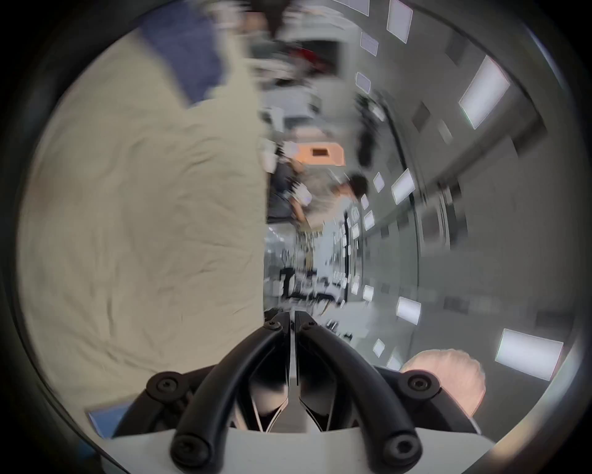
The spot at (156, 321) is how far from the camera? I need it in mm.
252 millimeters

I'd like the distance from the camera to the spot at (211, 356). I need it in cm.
45.7 centimeters

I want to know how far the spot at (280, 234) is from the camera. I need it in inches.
163.2 inches

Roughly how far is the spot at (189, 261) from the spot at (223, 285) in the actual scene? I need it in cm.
21.5 centimeters

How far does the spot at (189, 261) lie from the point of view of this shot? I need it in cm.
36.9 centimeters

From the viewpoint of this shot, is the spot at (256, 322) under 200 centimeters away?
yep

